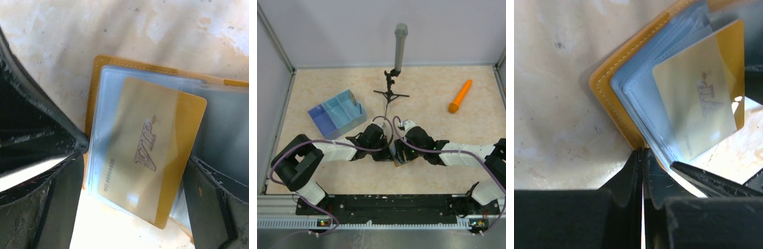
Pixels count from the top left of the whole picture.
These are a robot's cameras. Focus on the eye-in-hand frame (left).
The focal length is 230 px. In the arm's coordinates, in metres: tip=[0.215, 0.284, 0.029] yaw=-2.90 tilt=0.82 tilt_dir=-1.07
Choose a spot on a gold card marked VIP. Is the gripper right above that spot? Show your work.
Gold card marked VIP: pixel (151, 155)
Going straight down, the gripper lands at: (132, 156)
Gap right in the image ≈ 0.016 m
Gap up in the image ≈ 0.004 m
Image right, in the arm's axes = (cos(yaw), sin(yaw)) = (cos(-2.90), sin(-2.90)) = (-0.971, -0.239)
Image up, in the arm's axes = (-sin(yaw), cos(yaw)) = (0.239, -0.971)
Move = gap right · image right + gap up · image up = 0.016 · (-0.971, -0.239) + 0.004 · (0.239, -0.971) = (-0.015, -0.008) m
New position = tip + move = (0.215, 0.284) + (-0.015, -0.008) = (0.200, 0.276) m
Length of the move = √((-0.015)² + (-0.008)²) = 0.017 m
Lined up (within 0.02 m)? 0.017 < 0.02, so yes
